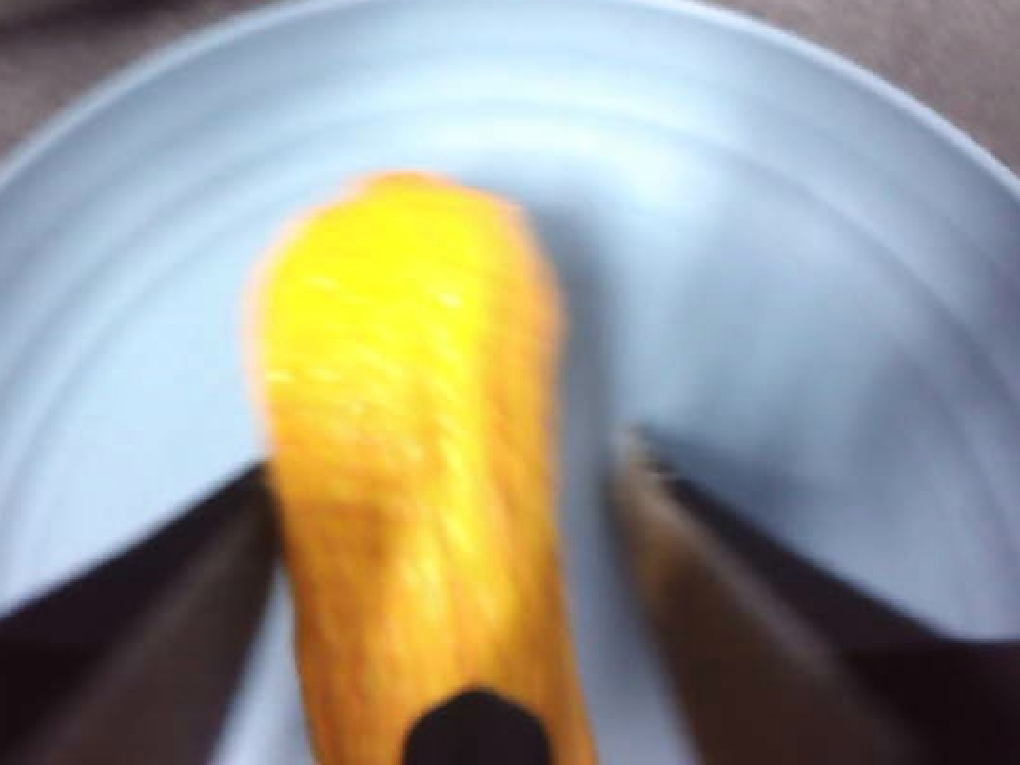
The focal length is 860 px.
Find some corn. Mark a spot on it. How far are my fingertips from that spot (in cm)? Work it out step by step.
Where the fingertips would meet: at (461, 471), depth ≈ 13.4 cm
Corn: at (408, 463), depth ≈ 10.4 cm
Forward = object depth − fingertip depth = 10.4 − 13.4 = -3.0 cm
Right of the fingertips ≈ -0.6 cm
Down from the fingertips ≈ -0.7 cm
Total distance = √(forward² + right² + down²) = √((-3.0)² + (-0.6)² + (-0.7)²) = 3.1 cm
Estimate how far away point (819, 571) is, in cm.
9.4
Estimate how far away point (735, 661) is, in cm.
9.5
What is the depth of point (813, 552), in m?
0.131
